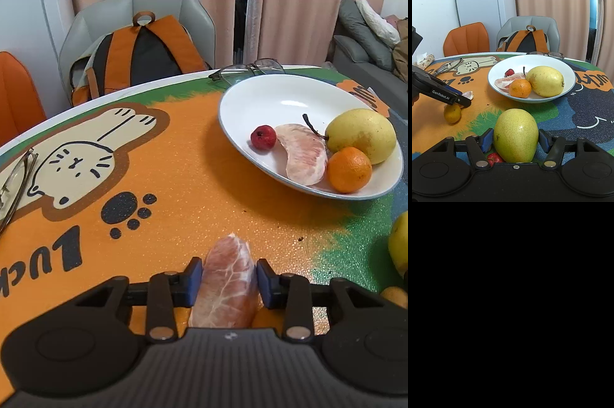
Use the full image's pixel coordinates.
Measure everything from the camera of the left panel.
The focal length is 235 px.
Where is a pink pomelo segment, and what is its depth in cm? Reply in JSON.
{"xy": [228, 283], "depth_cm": 13.2}
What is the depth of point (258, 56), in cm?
136.7
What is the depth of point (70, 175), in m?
0.21
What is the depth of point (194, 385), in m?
0.04
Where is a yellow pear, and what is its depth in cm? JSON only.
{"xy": [363, 135], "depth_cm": 18.2}
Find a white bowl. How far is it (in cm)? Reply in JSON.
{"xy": [264, 94], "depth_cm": 25.9}
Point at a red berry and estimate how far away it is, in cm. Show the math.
Position in the image: (263, 137)
Opposite edges: (250, 141), (277, 135)
Span in the image = sqrt((277 - 250)^2 + (141 - 135)^2) = 28 px
True span: about 2.6 cm
Distance = focal length * true span / span in the image = 235 * 2.6 / 28 = 21.8 cm
